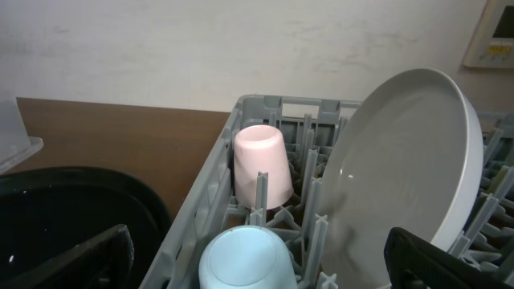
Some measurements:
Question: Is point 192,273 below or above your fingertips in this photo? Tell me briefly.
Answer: Point 192,273 appears below the fingertips in the photo.

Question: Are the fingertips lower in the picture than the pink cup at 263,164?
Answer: Yes.

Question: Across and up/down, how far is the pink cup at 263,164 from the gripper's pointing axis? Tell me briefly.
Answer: Go 0.3 inches right and 2.8 inches down.

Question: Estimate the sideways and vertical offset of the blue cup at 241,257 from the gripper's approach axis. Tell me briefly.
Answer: Move 0.3 inches left and 2.5 inches down.

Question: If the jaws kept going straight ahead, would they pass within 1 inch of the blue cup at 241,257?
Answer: No.

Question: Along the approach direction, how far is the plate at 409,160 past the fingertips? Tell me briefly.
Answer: Approximately 4.3 inches.

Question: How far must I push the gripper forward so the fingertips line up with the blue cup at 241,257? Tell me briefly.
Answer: 1.9 inches or so.

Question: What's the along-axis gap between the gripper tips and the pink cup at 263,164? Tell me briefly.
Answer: 7.3 inches.

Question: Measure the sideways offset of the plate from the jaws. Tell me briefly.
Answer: 4.8 inches right to line up with the plate.

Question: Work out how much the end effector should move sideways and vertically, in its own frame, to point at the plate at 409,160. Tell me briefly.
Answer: Move 4.8 inches right and 1.0 inches down.

